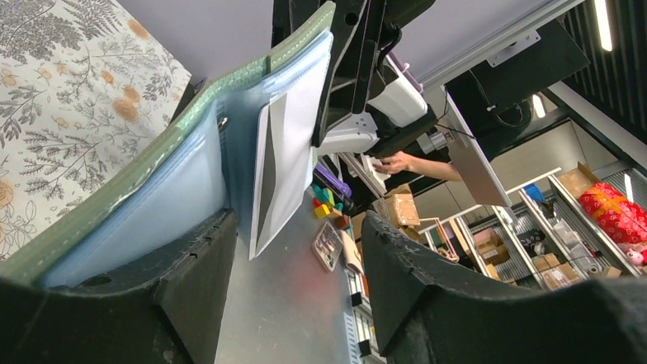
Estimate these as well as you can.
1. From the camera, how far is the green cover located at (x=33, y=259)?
76mm or so.
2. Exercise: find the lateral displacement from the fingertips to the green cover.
56mm to the left, approximately.
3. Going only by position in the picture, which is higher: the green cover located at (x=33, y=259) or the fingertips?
In the picture, the fingertips appear higher than the green cover located at (x=33, y=259).
